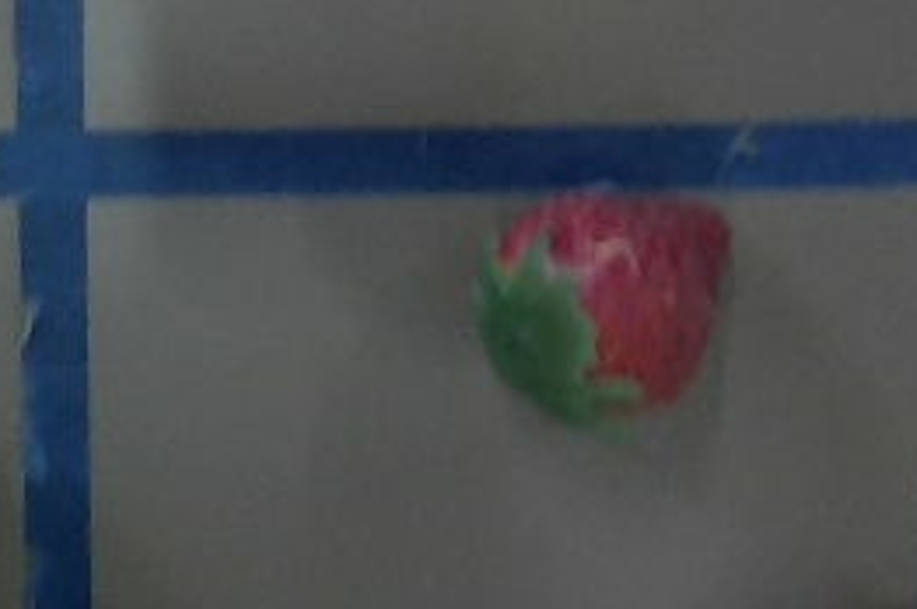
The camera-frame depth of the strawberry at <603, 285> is 20.7 centimeters.
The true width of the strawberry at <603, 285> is 3.0 centimeters.
